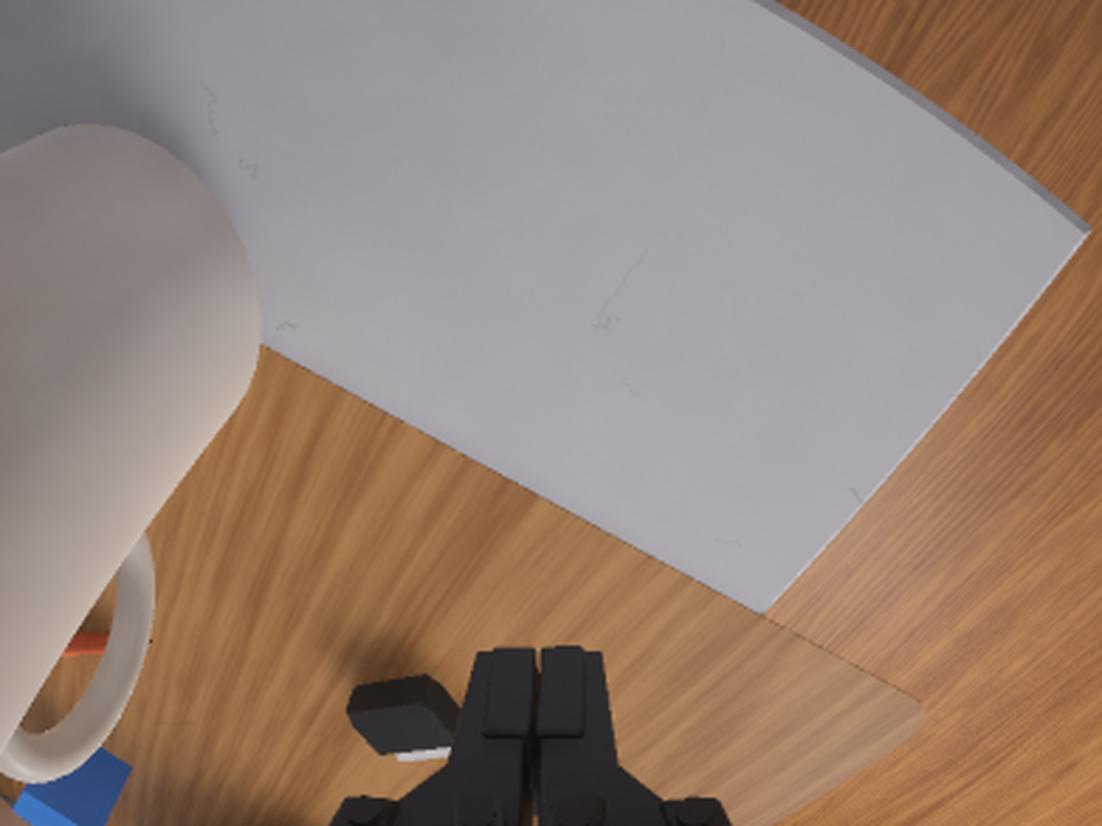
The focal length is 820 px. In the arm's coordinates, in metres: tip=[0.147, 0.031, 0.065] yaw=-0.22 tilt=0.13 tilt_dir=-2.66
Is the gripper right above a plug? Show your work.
Plug: pixel (404, 717)
Going straight down, the gripper lands at: (579, 480)
Error right in the image ≈ -0.050 m
Error up in the image ≈ -0.075 m
Image right, in the arm's axes = (cos(yaw), sin(yaw)) = (cos(-0.22), sin(-0.22)) = (0.976, -0.218)
Image up, in the arm's axes = (-sin(yaw), cos(yaw)) = (0.218, 0.976)
Move = error right × image right + error up × image up = -0.050 × (0.976, -0.218) + (-0.075) × (0.218, 0.976) = (-0.065, -0.062) m
Target = tip + move = (0.147, 0.031) + (-0.065, -0.062) = (0.082, -0.031) m
Length of the move = √((-0.065)² + (-0.062)²) = 0.090 m
Lined up (within 0.02 m)? 0.090 ≥ 0.02, so no
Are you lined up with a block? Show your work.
Block: pixel (77, 802)
Going straight down, the gripper lands at: (579, 480)
Error right in the image ≈ -0.199 m
Error up in the image ≈ -0.144 m
Image right, in the arm's axes = (cos(yaw), sin(yaw)) = (cos(-0.22), sin(-0.22)) = (0.976, -0.218)
Image up, in the arm's axes = (-sin(yaw), cos(yaw)) = (0.218, 0.976)
Move = error right × image right + error up × image up = -0.199 × (0.976, -0.218) + (-0.144) × (0.218, 0.976) = (-0.226, -0.097) m
Target = tip + move = (0.147, 0.031) + (-0.226, -0.097) = (-0.079, -0.066) m
Length of the move = √((-0.226)² + (-0.097)²) = 0.246 m
Lined up (within 0.02 m)? 0.246 ≥ 0.02, so no
